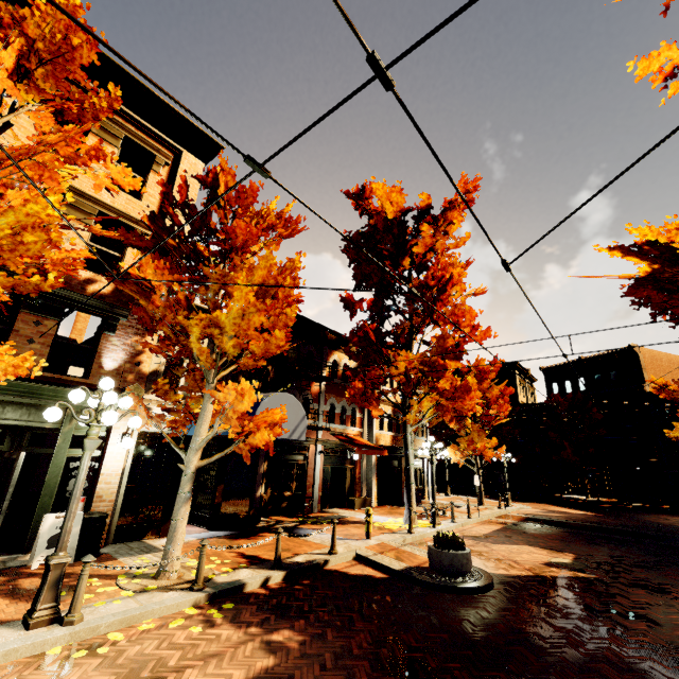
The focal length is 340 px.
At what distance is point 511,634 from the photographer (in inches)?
225

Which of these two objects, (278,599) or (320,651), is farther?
(278,599)

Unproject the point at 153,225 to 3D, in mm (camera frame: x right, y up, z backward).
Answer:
(-5403, 3310, -9852)

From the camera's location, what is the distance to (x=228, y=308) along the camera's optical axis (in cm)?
779

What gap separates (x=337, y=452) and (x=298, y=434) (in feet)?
31.4

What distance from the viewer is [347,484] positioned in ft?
62.0

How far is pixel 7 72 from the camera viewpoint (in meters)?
6.18

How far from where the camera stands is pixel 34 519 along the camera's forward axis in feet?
26.3

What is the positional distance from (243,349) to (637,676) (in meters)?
9.65

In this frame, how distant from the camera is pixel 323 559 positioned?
880cm

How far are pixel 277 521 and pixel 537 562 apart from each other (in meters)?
9.17

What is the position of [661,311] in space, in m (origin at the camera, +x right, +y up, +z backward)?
(10.34, 0.90, -10.90)

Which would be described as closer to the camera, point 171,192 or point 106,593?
point 106,593

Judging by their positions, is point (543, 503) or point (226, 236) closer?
point (226, 236)

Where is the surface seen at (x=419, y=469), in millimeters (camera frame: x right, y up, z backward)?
(5788, -9391, -24531)

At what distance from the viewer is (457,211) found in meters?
17.4

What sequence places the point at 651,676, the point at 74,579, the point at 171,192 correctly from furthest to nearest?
the point at 171,192
the point at 74,579
the point at 651,676

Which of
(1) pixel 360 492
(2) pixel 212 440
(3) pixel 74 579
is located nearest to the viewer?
(3) pixel 74 579

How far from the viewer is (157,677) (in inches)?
165

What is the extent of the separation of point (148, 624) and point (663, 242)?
14.6 m

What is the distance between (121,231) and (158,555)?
815cm

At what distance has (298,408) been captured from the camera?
398 inches

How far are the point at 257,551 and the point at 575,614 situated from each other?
744 cm
